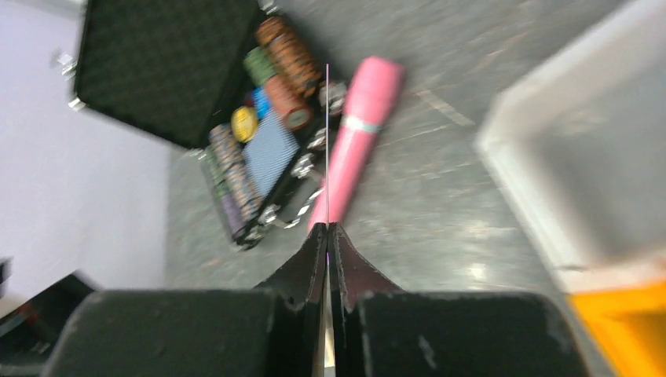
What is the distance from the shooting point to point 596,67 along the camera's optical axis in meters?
0.185

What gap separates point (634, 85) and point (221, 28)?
0.473 m

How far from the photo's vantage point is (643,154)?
8.38 inches

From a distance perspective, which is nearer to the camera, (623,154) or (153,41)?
(623,154)

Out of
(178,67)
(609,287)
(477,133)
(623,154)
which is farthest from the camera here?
(178,67)

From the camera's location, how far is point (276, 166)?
451 millimetres

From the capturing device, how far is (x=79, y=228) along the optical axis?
2.529ft

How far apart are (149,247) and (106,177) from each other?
0.204 meters

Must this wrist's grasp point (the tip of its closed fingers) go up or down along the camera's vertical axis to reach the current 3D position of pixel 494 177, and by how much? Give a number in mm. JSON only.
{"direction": "up", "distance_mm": 27}

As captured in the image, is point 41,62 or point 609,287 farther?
point 41,62

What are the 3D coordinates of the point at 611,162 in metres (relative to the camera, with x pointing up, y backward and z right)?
(0.018, -0.224, 0.186)

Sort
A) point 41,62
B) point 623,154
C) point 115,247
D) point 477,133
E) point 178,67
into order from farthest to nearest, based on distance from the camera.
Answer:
point 115,247, point 41,62, point 178,67, point 477,133, point 623,154

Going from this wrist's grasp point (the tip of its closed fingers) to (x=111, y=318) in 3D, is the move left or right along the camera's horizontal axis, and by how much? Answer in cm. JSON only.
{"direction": "left", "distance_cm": 1.9}

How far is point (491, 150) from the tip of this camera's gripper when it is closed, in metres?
0.157

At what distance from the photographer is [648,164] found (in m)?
0.211

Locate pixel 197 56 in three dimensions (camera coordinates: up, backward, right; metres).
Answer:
(0.202, -0.509, -0.202)

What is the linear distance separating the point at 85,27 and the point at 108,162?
1.371 feet

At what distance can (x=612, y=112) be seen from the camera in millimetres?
223

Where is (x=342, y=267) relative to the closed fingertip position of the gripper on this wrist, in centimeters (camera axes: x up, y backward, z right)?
(-0.4, 5.8, 0.4)

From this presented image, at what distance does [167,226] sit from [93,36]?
467 mm

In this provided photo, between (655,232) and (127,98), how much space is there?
0.652 meters

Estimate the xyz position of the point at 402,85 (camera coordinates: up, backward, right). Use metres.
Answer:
(0.107, -0.346, 0.073)

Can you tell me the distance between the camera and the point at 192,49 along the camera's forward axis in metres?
0.502

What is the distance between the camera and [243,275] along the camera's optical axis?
1.841 feet

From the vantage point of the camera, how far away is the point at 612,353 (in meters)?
0.194

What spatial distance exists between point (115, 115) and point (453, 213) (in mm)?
550

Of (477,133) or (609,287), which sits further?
(477,133)
